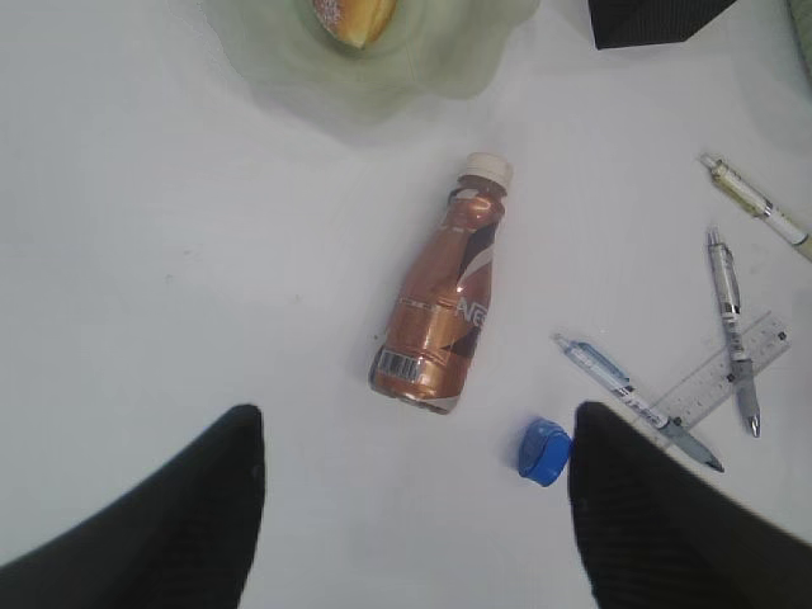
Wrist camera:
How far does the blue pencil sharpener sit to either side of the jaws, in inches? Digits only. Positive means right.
+3.2
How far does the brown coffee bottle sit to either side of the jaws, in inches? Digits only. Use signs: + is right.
+0.6
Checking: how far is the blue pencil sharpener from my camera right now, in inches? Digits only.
15.3
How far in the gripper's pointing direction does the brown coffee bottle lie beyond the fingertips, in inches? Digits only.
9.1
